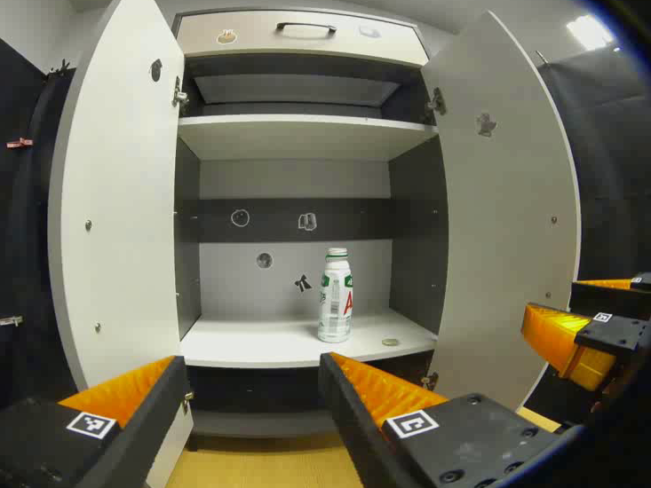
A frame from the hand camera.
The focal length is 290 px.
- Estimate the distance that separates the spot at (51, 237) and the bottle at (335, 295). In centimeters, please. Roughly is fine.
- Best guess: 46 cm.
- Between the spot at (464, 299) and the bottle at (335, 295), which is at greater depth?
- The bottle at (335, 295) is more distant.
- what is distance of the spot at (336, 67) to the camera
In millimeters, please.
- Its depth is about 477 mm.
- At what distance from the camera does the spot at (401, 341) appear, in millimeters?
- It's 519 mm away.
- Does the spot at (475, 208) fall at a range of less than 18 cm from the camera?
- no
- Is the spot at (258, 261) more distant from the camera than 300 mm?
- yes
